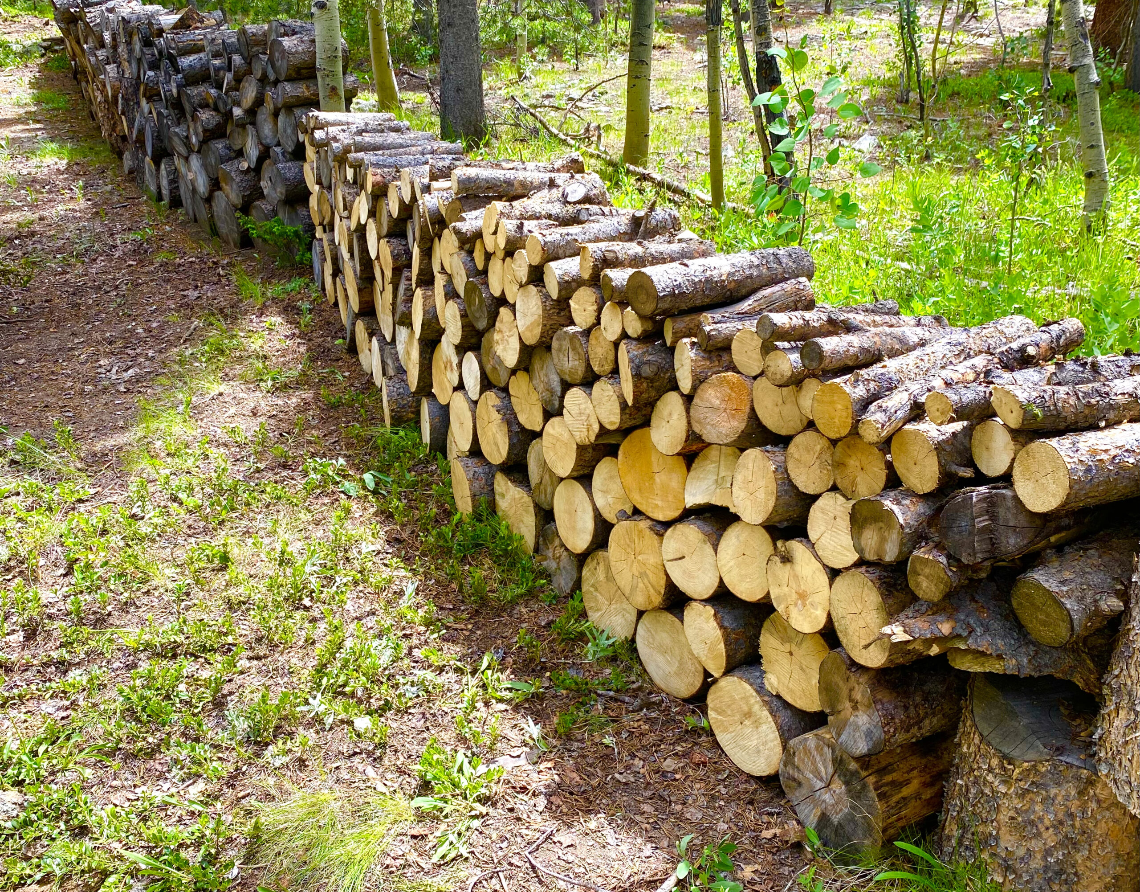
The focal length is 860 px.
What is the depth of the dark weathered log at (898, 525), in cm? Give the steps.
Edges: (850, 511), (941, 510)
Actual span: about 25.6 cm
Apparent span = sqrt((941 - 850)^2 + (511 - 510)^2) = 91 px
Depth = focal length * actual span / apparent span = 860 * 25.6 / 91 = 241.9 cm
